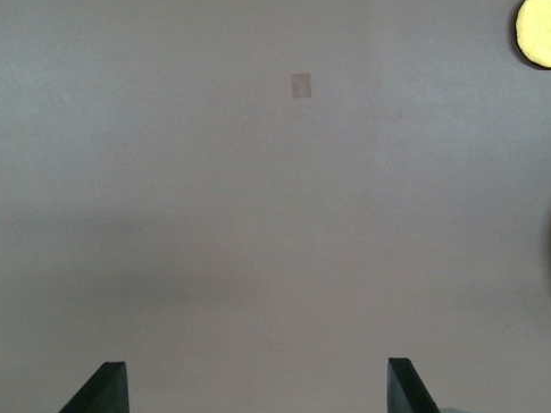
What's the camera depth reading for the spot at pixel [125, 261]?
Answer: 58 centimetres
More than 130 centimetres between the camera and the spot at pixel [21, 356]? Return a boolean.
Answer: false
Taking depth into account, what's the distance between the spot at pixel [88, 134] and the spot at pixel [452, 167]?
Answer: 46 centimetres
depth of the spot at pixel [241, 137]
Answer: 55 centimetres
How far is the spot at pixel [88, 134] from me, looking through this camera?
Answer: 56 centimetres
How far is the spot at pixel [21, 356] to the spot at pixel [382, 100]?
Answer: 59 centimetres
